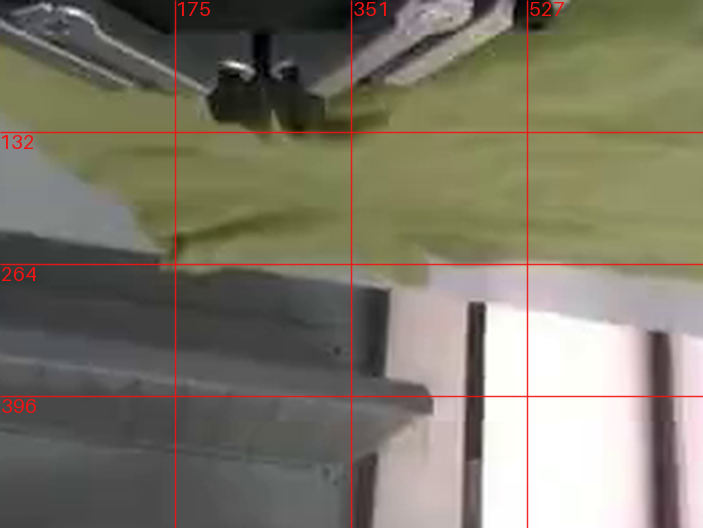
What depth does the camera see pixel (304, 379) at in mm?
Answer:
1033 millimeters
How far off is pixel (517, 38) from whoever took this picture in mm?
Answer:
309 millimeters
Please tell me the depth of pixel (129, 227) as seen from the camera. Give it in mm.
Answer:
478 millimeters
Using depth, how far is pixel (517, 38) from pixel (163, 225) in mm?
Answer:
220 millimeters
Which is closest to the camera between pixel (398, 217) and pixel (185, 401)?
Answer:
pixel (398, 217)
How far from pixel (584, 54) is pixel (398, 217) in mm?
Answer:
150 millimeters
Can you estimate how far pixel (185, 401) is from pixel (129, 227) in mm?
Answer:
645 millimeters
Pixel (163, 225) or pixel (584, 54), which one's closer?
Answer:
pixel (584, 54)
